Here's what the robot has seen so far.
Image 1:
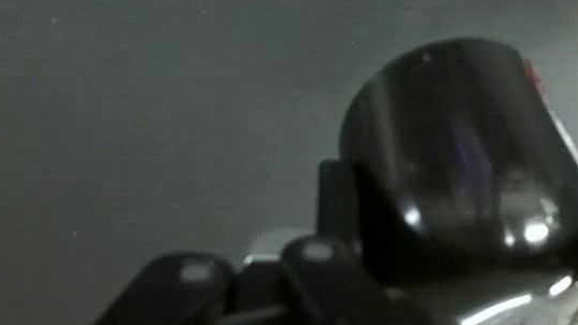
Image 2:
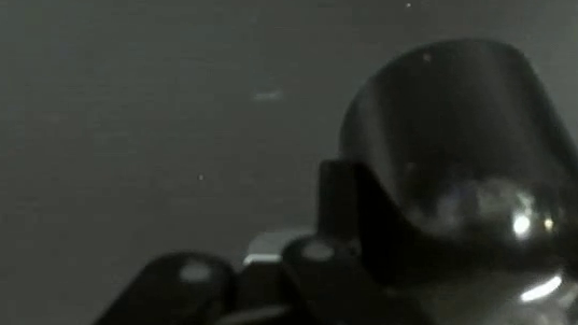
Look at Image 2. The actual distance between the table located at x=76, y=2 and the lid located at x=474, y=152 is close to 18.0 cm.
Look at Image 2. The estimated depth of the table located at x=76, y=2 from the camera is 28.0 cm.
